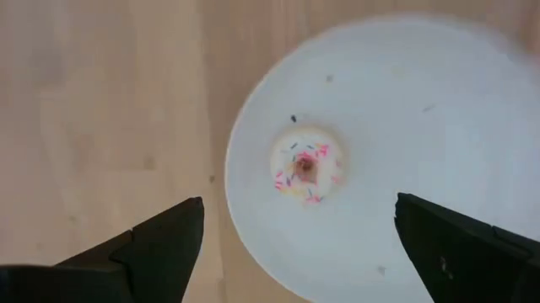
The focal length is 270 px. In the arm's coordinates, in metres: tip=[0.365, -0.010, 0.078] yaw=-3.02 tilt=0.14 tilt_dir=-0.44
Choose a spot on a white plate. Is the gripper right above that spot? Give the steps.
White plate: pixel (422, 100)
Where the gripper would land: (300, 156)
Error right in the picture ≈ 0.076 m
Error up in the picture ≈ 0.034 m
Picture right, in the arm's axes = (cos(yaw), sin(yaw)) = (cos(-3.02), sin(-3.02)) = (-0.993, -0.121)
Picture up, in the arm's axes = (-sin(yaw), cos(yaw)) = (0.121, -0.993)
Move = error right × picture right + error up × picture up = 0.076 × (-0.993, -0.121) + 0.034 × (0.121, -0.993) = (-0.071, -0.043) m
Target = tip + move = (0.365, -0.010) + (-0.071, -0.043) = (0.294, -0.053) m
Distance to move = √((-0.071)² + (-0.043)²) = 0.083 m
Lined up (within 0.02 m)? 0.083 ≥ 0.02, so no
